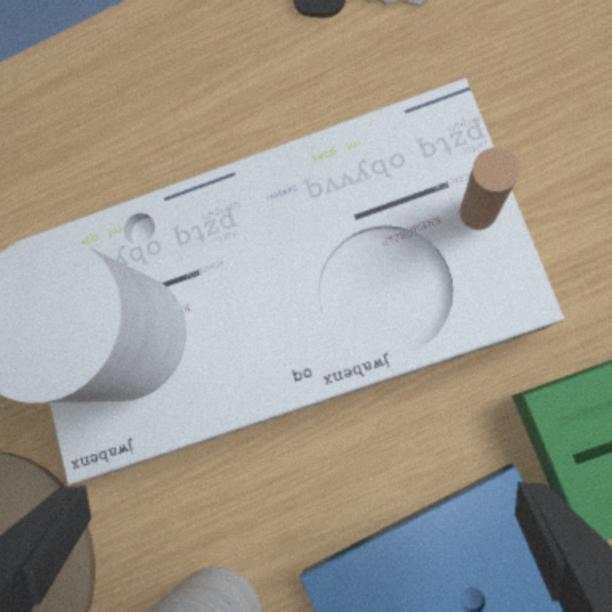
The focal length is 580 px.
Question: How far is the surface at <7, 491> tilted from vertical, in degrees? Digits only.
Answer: 90

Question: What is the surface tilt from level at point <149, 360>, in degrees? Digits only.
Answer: 90

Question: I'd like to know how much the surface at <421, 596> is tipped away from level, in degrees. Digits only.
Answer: 0

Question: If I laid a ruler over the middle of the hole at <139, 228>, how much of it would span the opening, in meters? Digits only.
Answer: 0.01

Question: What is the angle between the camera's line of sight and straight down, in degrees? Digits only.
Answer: 13

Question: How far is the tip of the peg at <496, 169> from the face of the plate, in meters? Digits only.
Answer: 0.04

